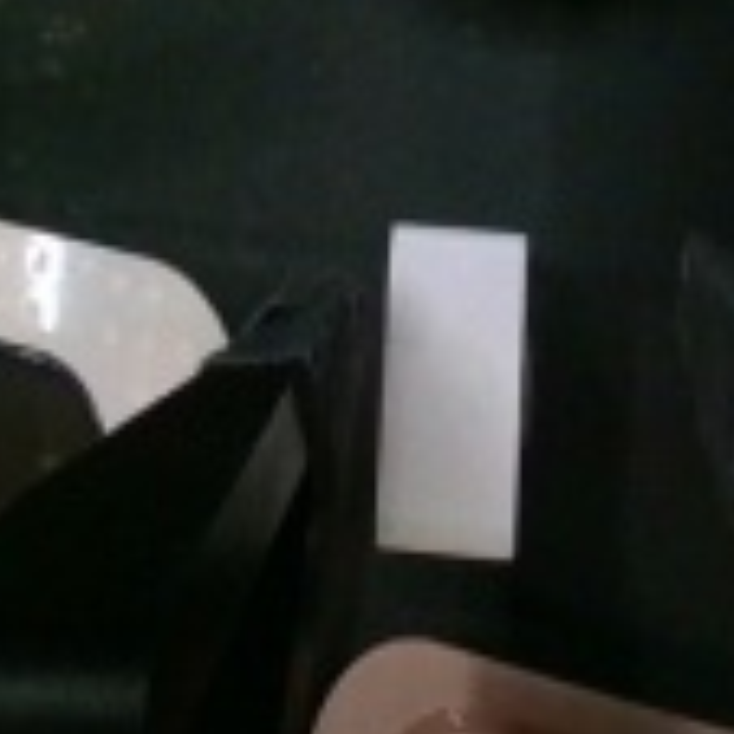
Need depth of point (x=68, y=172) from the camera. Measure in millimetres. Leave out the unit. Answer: 183
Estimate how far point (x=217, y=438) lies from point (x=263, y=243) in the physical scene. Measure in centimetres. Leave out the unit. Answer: 7.8
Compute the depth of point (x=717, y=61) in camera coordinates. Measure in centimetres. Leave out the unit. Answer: 16.2
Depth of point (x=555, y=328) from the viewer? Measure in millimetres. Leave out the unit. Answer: 167
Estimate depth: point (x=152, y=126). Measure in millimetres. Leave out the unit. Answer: 180
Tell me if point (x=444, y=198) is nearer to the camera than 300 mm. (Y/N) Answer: Y.
